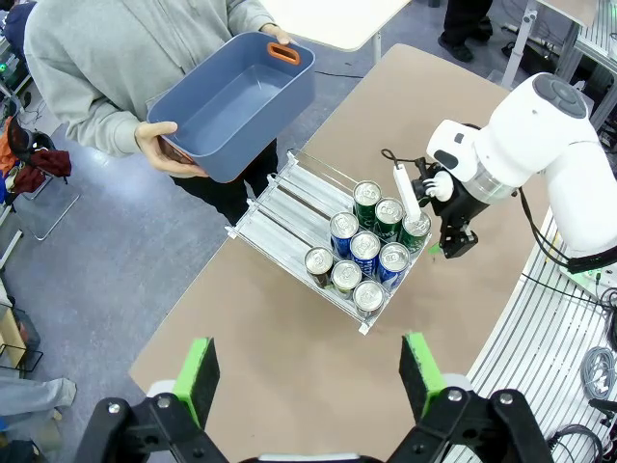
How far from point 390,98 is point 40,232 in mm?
2545

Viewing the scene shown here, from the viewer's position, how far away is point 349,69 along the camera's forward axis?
212.9 centimetres

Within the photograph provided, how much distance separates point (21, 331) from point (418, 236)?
7.790 ft

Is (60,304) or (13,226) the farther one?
(13,226)

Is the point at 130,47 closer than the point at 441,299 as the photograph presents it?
Yes

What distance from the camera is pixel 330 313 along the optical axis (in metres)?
0.69

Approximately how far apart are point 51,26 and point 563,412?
1.38 m

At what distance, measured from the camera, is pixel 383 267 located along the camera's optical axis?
1.872 feet

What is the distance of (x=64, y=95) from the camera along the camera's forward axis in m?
0.51

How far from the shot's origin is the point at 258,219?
2.576 feet

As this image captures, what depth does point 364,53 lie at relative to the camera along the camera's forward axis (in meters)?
2.17

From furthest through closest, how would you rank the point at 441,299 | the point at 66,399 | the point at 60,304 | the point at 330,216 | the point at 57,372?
the point at 60,304, the point at 57,372, the point at 66,399, the point at 330,216, the point at 441,299

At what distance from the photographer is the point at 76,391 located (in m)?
1.57

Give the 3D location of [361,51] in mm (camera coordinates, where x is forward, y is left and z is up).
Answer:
(2185, -359, 1278)

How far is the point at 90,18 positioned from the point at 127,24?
7.4cm

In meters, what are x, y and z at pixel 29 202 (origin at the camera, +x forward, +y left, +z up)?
(2.193, 2.317, 0.266)

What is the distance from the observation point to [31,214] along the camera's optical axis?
2135 mm

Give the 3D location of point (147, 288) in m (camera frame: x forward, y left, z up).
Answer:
(1.753, 0.889, -0.300)

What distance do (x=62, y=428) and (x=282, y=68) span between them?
226.8cm

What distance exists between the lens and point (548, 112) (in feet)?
0.90

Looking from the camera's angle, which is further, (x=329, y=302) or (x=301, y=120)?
(x=301, y=120)

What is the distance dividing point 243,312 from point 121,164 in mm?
1932

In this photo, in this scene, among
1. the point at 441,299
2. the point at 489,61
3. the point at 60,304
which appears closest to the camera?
the point at 441,299
